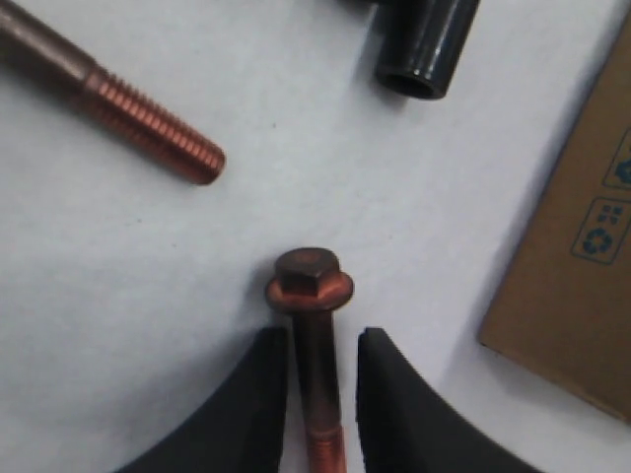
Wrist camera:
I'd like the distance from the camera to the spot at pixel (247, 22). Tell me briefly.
Looks like 4.0 inches.

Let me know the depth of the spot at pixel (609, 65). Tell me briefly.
Its depth is about 5.8 inches.

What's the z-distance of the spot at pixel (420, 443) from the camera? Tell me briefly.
Somewhere near 2.7 inches.

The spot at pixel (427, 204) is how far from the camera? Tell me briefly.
Roughly 5.1 inches.

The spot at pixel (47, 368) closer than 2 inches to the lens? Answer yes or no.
No.

